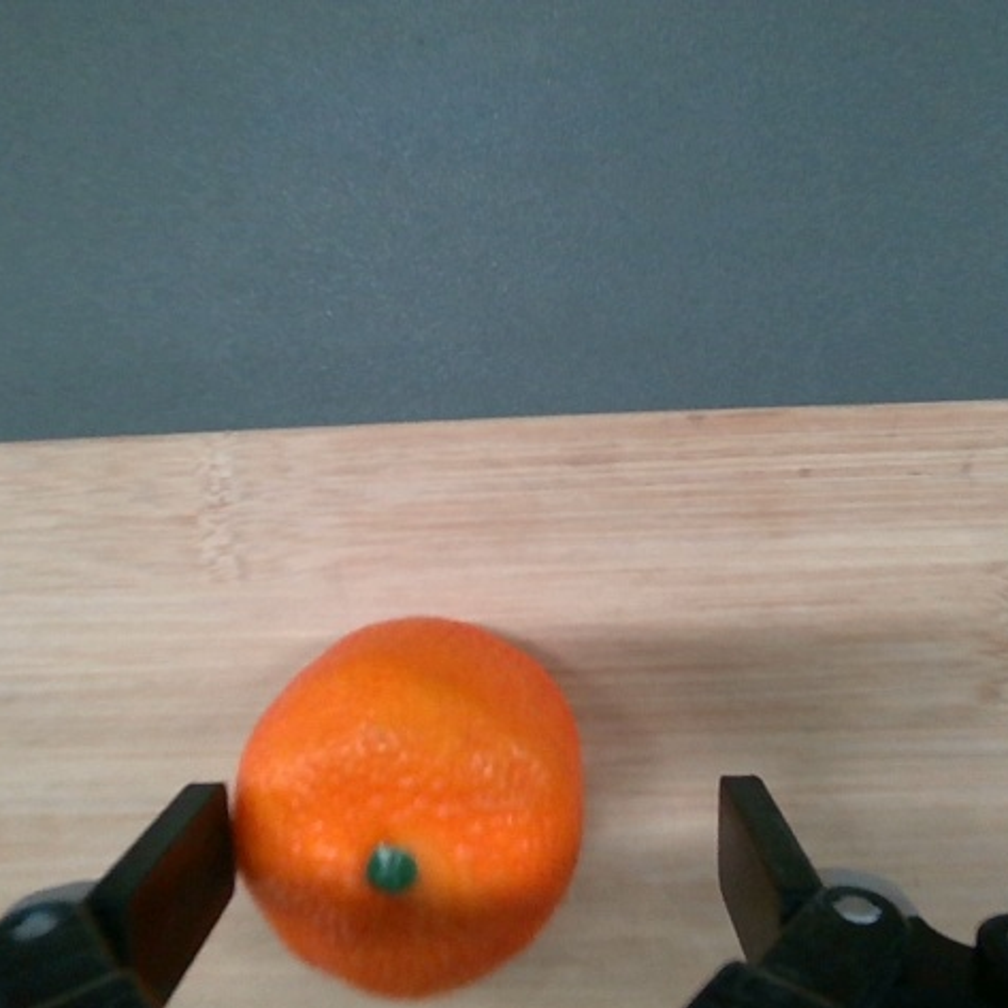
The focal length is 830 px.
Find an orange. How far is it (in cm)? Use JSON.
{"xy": [410, 806], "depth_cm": 13.9}
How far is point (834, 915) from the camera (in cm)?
10.5
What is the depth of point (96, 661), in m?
0.20
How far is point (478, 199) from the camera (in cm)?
19.7
